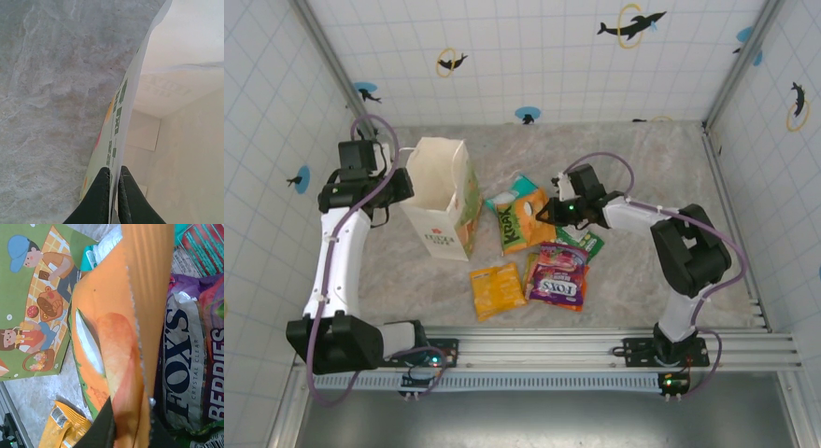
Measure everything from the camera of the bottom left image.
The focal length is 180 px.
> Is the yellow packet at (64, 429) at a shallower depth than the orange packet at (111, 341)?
No.
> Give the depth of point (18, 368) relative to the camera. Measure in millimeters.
234
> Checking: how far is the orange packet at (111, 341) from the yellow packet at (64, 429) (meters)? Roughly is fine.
0.22
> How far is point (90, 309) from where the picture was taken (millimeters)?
97
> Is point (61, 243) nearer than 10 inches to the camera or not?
Yes.
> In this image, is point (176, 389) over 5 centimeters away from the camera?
Yes.
